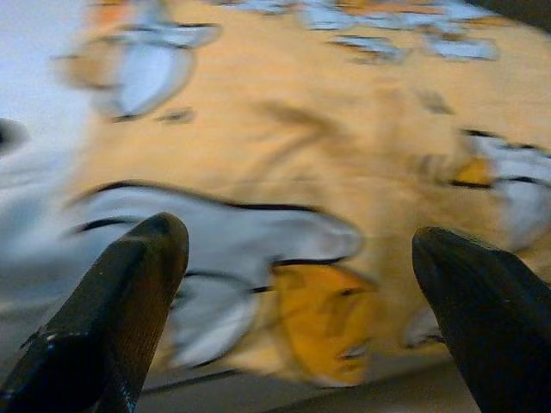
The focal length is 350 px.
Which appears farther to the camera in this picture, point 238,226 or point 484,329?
point 238,226

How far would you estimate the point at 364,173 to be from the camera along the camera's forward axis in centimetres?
32.6

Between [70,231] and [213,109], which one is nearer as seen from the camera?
[70,231]

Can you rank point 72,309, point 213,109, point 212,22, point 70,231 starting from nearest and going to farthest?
1. point 72,309
2. point 70,231
3. point 213,109
4. point 212,22

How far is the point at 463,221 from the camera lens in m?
0.355

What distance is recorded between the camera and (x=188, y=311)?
323 millimetres

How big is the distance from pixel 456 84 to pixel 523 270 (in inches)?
17.07

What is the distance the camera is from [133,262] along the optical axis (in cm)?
7.1

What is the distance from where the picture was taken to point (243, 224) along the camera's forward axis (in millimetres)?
311

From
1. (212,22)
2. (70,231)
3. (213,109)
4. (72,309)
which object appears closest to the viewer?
(72,309)

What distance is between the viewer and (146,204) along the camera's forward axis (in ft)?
0.946

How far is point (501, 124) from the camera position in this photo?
394 mm

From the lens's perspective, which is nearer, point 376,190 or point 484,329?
point 484,329

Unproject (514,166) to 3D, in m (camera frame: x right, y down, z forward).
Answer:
(0.267, -0.042, 0.380)

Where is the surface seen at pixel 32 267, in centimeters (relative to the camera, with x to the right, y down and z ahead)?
(-19.7, 5.2, 28.2)

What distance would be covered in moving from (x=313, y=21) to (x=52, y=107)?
41.4cm

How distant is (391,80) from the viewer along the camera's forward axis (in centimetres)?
35.2

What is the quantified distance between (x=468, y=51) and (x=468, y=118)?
21.8 centimetres

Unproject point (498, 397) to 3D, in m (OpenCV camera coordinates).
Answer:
(0.045, 0.039, 0.069)

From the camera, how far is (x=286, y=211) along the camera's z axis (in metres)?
0.319

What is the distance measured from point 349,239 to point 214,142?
0.152 meters

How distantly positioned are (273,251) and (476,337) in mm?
259

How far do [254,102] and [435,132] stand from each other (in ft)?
0.590
